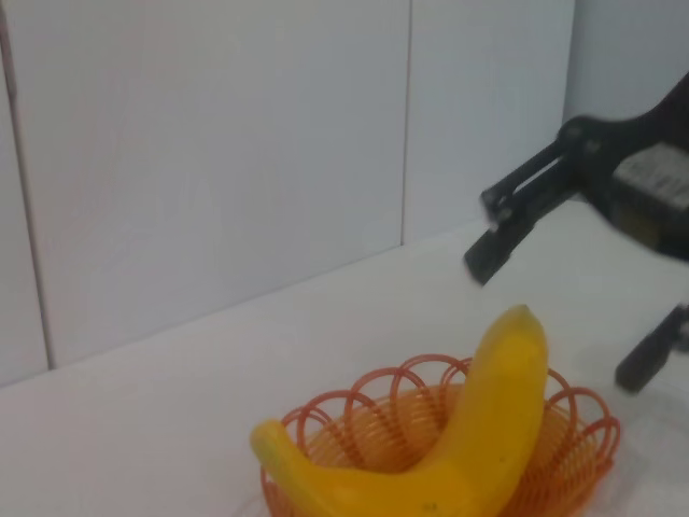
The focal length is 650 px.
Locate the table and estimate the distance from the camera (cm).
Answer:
[194, 377], 43.5 cm

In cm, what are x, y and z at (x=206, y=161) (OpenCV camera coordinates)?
(-9.7, -7.5, 48.8)

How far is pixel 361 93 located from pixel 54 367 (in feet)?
1.130

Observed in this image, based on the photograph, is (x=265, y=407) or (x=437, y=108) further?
(x=437, y=108)

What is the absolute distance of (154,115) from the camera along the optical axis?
44.6cm

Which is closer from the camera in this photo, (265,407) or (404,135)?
(265,407)

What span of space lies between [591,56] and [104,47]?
68.9 cm

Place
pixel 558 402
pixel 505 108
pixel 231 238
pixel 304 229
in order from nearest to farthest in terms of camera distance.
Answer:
pixel 558 402, pixel 231 238, pixel 304 229, pixel 505 108

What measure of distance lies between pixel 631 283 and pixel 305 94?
1.130ft

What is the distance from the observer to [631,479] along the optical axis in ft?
1.108

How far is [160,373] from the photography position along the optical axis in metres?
0.441

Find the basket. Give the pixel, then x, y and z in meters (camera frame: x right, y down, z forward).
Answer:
(323, 418), at (-0.007, 0.076, 0.319)

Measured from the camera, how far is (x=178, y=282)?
0.501 m

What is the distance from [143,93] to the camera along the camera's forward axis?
1.430ft

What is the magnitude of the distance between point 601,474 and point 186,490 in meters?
0.193

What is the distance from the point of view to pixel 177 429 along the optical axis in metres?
0.378

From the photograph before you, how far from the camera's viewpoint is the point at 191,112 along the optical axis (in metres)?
0.467

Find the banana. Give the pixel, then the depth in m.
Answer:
[504,415], 0.292 m

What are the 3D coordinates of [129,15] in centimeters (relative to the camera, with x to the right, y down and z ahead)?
(-13.0, -15.4, 41.4)

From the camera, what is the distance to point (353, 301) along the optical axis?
22.27 inches
